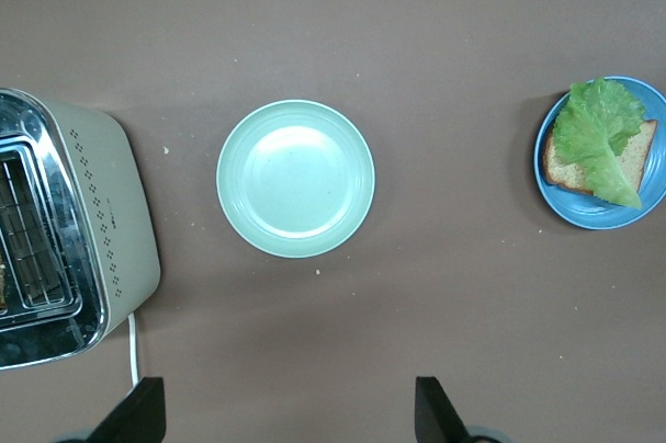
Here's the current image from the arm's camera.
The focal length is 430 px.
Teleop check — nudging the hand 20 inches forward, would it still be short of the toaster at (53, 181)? no
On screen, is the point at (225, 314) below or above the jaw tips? above
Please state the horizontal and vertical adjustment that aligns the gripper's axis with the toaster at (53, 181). 0.221 meters left, then 0.082 meters up
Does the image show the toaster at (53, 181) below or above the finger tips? above
